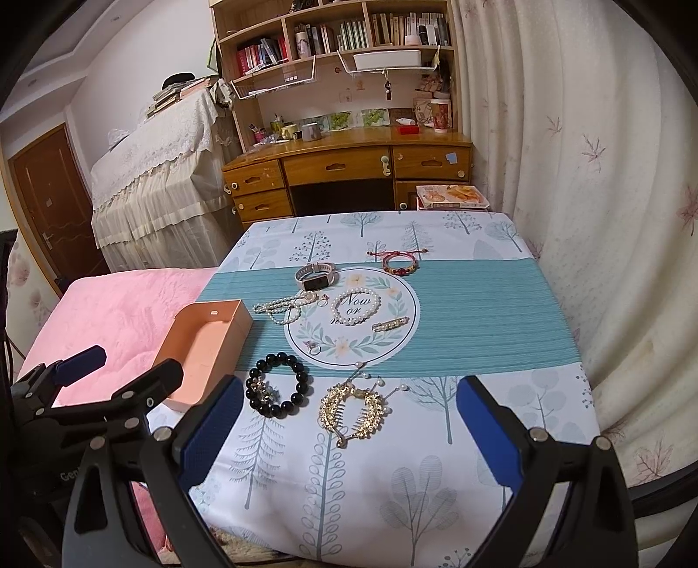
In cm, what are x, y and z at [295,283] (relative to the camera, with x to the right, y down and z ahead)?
(-9.7, -3.0, 46.5)

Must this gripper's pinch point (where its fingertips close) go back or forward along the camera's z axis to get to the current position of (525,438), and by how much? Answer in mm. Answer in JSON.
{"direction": "back", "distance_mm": 66}

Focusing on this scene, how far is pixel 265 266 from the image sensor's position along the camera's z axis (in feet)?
1.701

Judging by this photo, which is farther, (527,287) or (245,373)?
(527,287)

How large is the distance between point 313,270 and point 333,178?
2.615 feet

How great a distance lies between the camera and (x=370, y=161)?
3.351ft

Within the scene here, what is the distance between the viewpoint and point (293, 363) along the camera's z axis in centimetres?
33.5

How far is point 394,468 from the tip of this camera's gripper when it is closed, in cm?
17.4

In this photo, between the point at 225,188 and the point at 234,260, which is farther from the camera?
the point at 225,188

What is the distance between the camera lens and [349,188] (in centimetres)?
114.1

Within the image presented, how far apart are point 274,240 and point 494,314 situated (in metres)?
0.484

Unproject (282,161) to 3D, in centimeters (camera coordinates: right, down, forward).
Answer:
(-31.2, -63.6, 107.7)

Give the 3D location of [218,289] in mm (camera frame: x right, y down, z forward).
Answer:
(-265, -23, 492)

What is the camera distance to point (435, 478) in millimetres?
215

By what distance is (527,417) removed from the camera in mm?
236

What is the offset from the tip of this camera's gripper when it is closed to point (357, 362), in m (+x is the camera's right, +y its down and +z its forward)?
(0.008, 0.040, 0.198)

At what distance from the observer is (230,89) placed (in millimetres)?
965

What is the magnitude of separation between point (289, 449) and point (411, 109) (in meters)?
1.629

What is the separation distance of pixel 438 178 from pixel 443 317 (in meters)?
0.884

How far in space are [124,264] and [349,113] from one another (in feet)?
6.485

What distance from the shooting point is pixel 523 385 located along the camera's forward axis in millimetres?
265

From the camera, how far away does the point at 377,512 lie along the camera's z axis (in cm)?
19.9

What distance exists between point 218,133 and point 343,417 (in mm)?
1505

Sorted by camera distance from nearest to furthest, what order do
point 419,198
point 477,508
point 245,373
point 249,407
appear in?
point 477,508
point 249,407
point 245,373
point 419,198

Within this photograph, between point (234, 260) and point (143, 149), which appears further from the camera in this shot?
point (143, 149)

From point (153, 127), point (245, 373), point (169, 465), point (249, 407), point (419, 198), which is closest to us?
point (169, 465)

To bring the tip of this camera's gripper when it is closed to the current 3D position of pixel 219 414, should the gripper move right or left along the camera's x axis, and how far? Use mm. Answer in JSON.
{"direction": "left", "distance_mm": 50}
